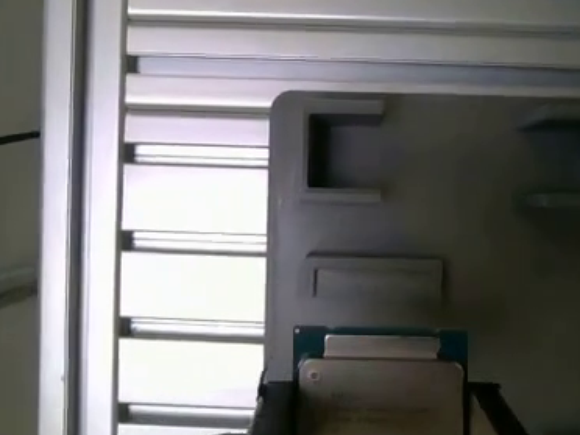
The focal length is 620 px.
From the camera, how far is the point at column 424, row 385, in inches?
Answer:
6.1 inches.
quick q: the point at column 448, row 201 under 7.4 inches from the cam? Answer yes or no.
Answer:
No.
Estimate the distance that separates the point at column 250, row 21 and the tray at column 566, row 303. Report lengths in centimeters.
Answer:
18.8 centimeters.
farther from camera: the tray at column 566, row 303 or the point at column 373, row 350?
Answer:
The tray at column 566, row 303.
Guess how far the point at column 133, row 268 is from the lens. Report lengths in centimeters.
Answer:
28.6 centimeters.
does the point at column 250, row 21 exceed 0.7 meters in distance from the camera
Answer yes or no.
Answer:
No.
